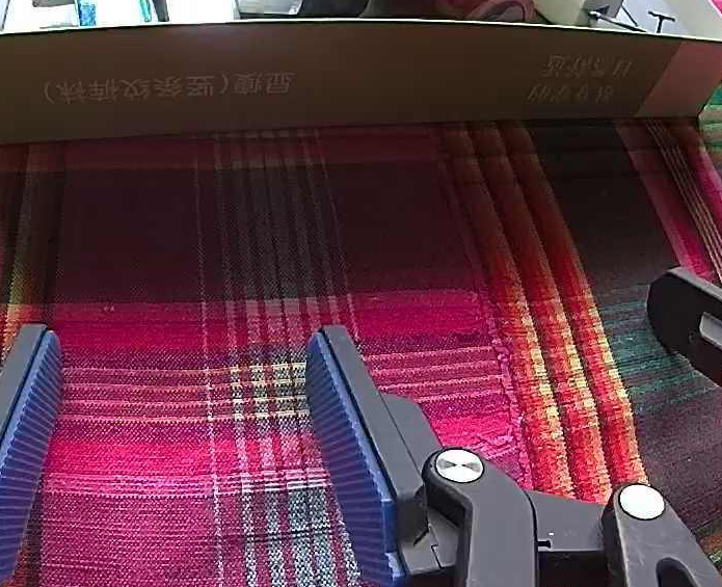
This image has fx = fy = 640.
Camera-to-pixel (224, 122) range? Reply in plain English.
The camera is 6.0 inches from pixel (224, 122).
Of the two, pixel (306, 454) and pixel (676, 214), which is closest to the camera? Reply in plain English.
It looks like pixel (306, 454) is nearer.
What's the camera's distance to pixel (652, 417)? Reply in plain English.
Depth: 5.7 inches.
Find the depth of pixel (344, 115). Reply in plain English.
It's 6.4 inches away.
